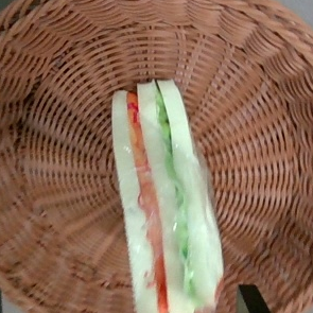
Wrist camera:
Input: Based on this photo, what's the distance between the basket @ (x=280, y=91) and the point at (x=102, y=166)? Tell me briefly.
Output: Roughly 14 centimetres.
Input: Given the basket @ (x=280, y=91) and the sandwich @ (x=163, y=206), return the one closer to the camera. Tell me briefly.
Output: The sandwich, it seems.
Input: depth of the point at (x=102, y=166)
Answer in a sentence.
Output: I'd estimate 32 centimetres.
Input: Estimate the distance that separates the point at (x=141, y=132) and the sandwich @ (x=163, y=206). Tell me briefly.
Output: roughly 5 centimetres
